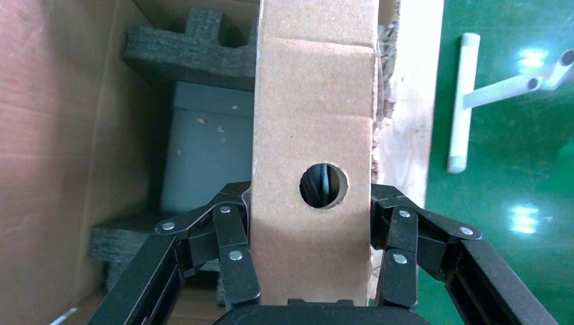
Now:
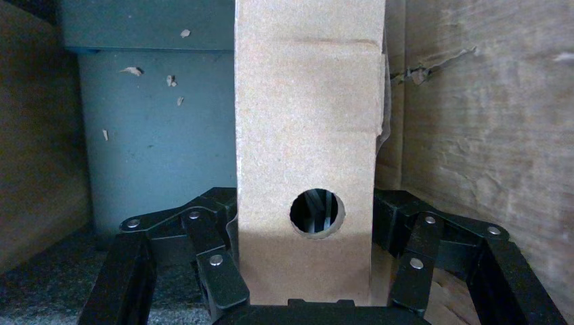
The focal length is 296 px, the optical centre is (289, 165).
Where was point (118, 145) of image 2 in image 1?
[184, 160]
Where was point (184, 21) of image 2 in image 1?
[235, 101]
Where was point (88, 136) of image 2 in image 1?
[168, 152]
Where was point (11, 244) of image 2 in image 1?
[121, 204]
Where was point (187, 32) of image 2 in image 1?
[236, 106]
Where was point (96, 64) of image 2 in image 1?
[182, 116]
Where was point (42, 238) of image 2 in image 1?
[131, 206]
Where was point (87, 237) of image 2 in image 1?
[150, 213]
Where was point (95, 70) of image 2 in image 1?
[181, 118]
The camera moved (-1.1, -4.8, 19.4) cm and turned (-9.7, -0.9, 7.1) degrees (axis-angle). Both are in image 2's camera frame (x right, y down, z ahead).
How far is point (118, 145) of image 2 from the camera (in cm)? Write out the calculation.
Match in image 1: (184, 160)
Lens distortion: small
Without the rotation = (184, 160) rotated by (9.7, 0.9, -7.1) degrees = (185, 123)
Parallax in x = 185 - 118 = 67 px
Pixels from centre = 185 - 289 = -104 px
Depth = (focal length × move right - pixels from centre × move ahead) / parallax = (296 × (-1.1) - (-104) × 19.4) / 67 = (-325.6 - (-2017.6)) / 67 = 1692 / 67 = 25.3 cm
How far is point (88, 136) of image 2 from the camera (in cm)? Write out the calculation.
Match in image 1: (168, 152)
Lens distortion: small
Without the rotation = (168, 152) rotated by (9.7, 0.9, -7.1) degrees = (167, 116)
Parallax in x = 167 - 88 = 79 px
Pixels from centre = 167 - 289 = -122 px
Depth = (focal length × move right - pixels from centre × move ahead) / parallax = (296 × (-1.1) - (-122) × 19.4) / 79 = (-325.6 - (-2366.8)) / 79 = 2041.2 / 79 = 25.8 cm
